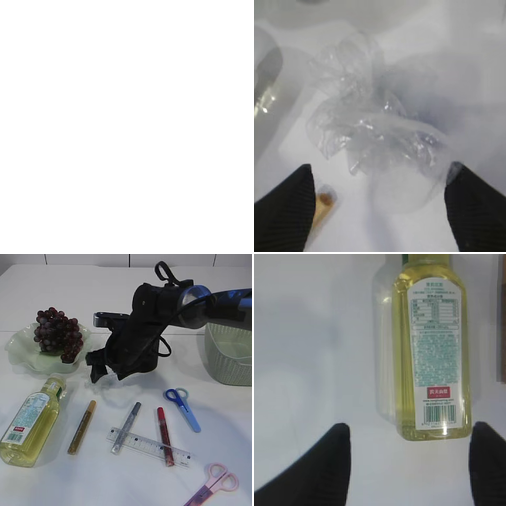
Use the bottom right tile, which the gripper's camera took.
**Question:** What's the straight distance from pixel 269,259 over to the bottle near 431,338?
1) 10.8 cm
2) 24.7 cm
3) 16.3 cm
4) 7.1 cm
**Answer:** 3

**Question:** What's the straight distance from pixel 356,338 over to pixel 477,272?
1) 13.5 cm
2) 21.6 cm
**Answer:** 1

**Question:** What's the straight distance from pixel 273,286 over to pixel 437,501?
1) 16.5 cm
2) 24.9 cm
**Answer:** 2

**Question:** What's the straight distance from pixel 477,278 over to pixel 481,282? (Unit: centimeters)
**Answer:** 0.5 cm

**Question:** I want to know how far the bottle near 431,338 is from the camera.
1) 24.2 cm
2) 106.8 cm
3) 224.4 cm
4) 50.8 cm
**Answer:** 1

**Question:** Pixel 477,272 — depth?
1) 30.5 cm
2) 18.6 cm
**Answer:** 1

